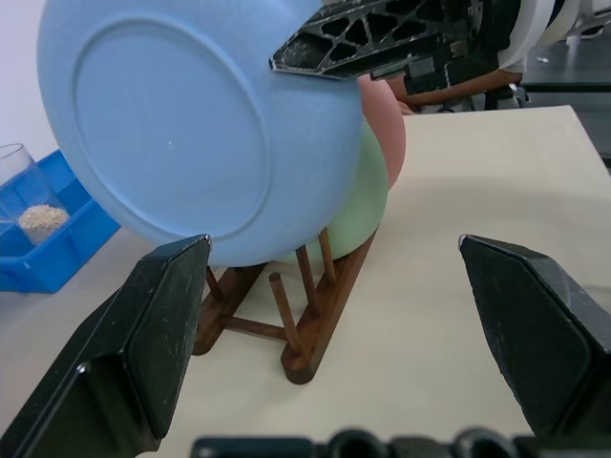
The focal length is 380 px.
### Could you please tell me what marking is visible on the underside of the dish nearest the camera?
A raised circular ring

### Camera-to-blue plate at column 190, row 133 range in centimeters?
The estimated depth of the blue plate at column 190, row 133 from the camera is 17.6 centimetres.

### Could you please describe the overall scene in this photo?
A wooden rack stands on a pale tabletop, with blue, green and pink dishes at it. Another black gripper reaches in from the top right and is at the blue dish, while the dark fingers of the camera's own gripper frame the lower part of the view. On the left, a clear container with some pale grainy material sits in a blue tray.

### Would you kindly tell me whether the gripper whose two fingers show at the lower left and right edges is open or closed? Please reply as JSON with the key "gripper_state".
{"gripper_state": "open"}

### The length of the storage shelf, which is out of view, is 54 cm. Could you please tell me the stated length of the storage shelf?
54 cm

